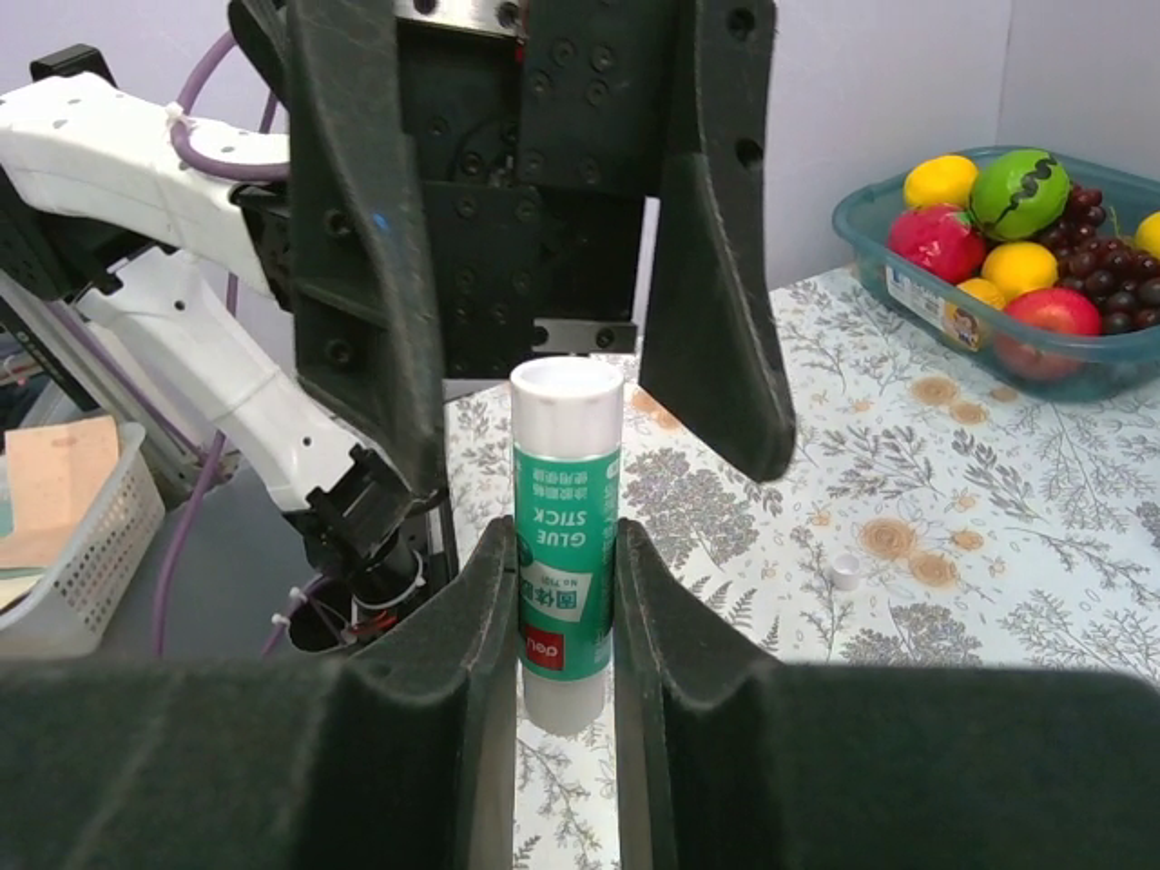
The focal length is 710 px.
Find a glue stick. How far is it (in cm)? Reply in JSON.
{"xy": [566, 397], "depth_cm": 11.4}
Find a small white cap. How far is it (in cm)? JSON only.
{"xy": [562, 705], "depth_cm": 14.1}
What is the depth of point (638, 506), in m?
0.633
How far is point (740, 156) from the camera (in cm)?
16.7
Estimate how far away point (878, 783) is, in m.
0.033
